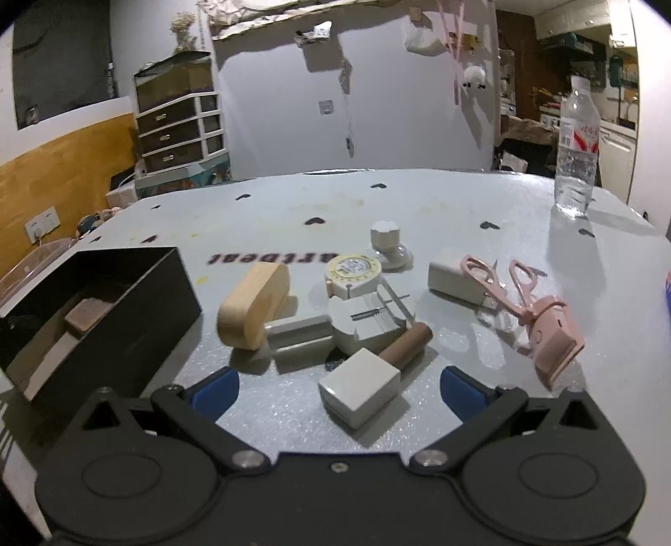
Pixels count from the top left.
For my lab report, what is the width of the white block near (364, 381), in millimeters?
About 42 millimeters.
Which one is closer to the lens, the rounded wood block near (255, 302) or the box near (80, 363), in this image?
The box.
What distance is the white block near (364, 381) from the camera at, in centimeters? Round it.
About 17 centimeters.
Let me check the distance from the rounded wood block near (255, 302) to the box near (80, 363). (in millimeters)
About 130 millimeters.
